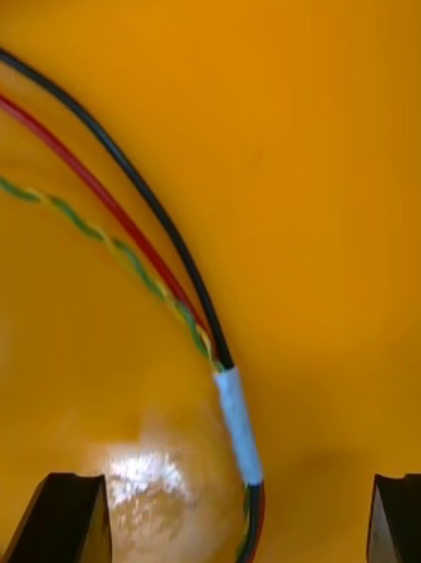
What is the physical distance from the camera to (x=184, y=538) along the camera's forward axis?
128mm

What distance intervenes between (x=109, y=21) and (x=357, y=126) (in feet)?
0.138

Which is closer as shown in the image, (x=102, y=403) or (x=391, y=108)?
(x=391, y=108)

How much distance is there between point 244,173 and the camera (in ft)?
0.313

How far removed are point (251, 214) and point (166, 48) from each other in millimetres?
30

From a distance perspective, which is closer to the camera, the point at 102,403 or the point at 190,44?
the point at 190,44

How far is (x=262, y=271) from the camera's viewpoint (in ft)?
0.336

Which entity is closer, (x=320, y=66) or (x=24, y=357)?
(x=320, y=66)

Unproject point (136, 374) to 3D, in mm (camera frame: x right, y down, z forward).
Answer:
(-13, 17, 112)

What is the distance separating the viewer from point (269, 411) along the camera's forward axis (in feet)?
0.375

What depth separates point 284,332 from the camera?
107 millimetres

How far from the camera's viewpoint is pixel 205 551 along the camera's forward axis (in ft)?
0.423

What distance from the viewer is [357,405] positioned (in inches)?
4.47

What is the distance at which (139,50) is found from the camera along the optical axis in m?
0.088

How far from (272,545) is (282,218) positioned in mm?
71

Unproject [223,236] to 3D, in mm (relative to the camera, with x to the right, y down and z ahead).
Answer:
(2, -8, 100)

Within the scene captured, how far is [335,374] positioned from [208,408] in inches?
0.97

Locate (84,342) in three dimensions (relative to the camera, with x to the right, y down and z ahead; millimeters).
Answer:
(-22, 11, 109)

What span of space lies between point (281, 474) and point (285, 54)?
0.262 ft

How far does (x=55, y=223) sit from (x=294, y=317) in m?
0.044

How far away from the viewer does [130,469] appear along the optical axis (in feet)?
0.396
